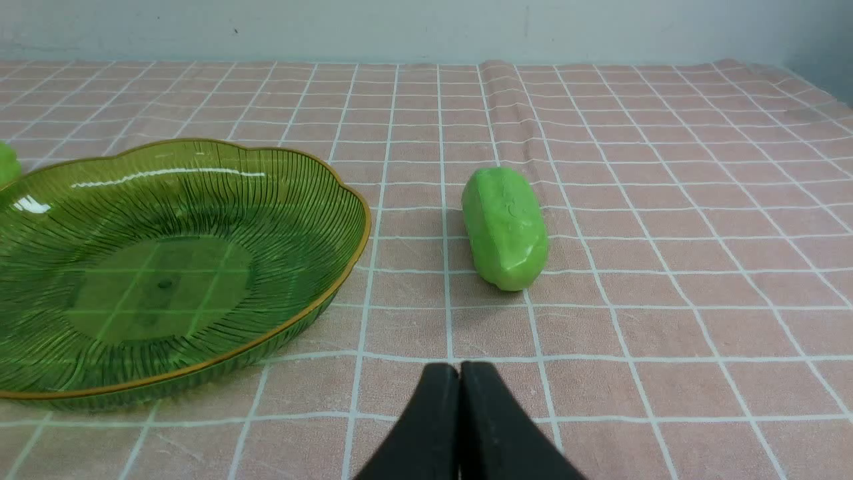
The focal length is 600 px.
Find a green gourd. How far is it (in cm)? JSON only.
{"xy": [504, 222], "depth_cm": 35.5}
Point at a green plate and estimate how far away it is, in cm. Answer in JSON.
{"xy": [182, 245], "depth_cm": 40.4}
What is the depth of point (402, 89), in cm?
65.6
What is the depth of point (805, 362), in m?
0.325
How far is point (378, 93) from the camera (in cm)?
64.4
